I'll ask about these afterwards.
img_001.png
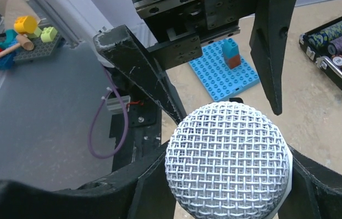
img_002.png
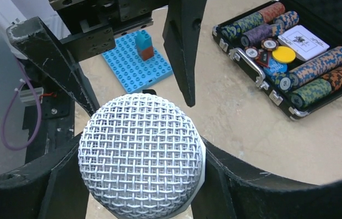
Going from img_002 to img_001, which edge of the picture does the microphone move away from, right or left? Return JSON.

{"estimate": "left"}

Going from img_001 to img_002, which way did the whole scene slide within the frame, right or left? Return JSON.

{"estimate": "left"}

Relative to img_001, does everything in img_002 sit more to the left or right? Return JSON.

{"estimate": "left"}

